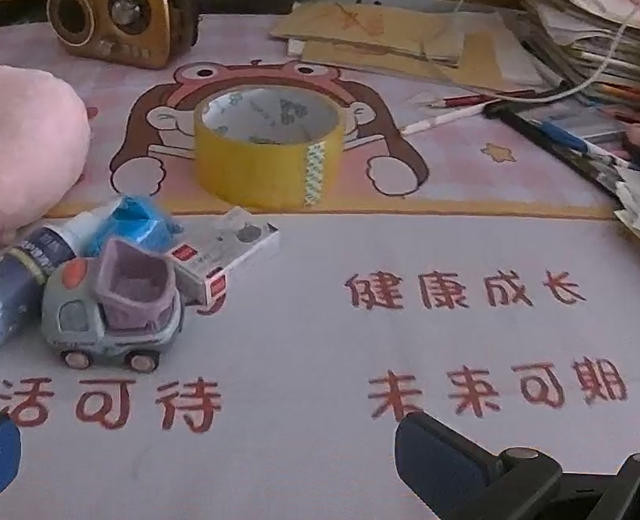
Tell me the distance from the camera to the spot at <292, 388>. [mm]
242
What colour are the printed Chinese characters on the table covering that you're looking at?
Reddish brown
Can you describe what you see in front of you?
I see a cluttered tabletop with a printed covering bearing Chinese characters, holding a toy truck, a roll of tape, a small box, a pink rounded object, pens and stacks of paper.
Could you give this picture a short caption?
A toy truck and a roll of tape on a busy desk with a cartoon-printed cover.
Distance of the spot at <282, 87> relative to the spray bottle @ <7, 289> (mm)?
213
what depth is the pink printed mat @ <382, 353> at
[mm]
261
